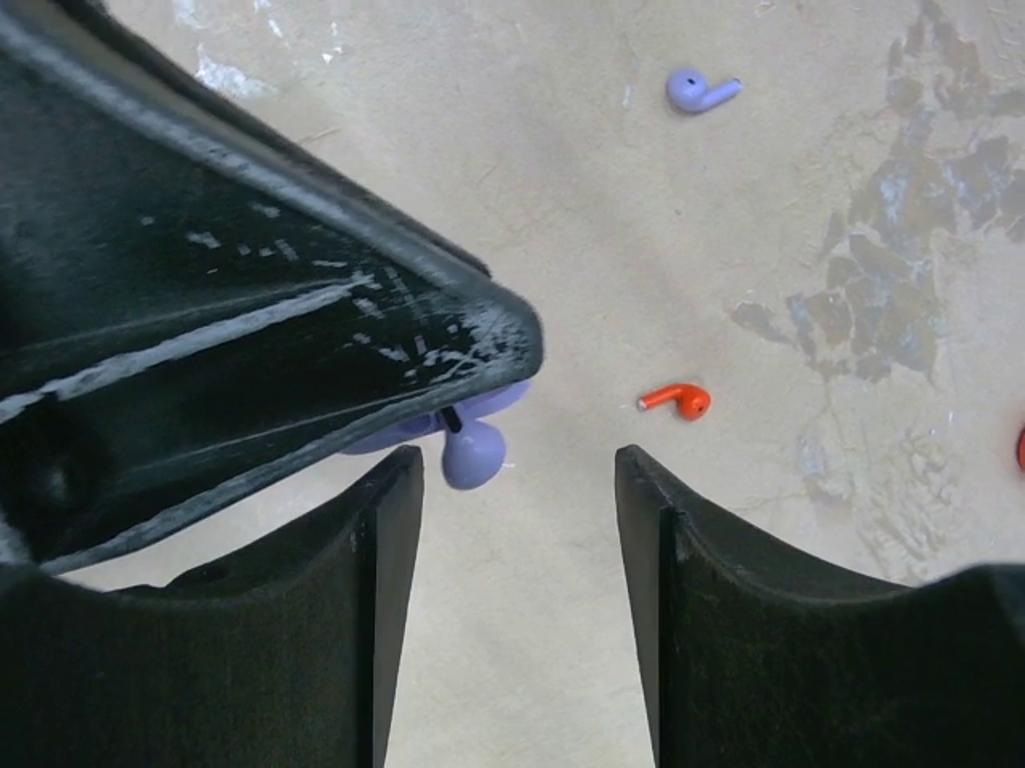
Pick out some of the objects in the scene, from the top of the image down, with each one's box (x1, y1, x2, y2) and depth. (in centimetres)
purple earbud: [666, 69, 742, 114], 26.1 cm
purple plastic object: [343, 381, 529, 490], 13.2 cm
red object: [637, 384, 711, 421], 28.5 cm
purple earbud: [440, 408, 506, 490], 13.2 cm

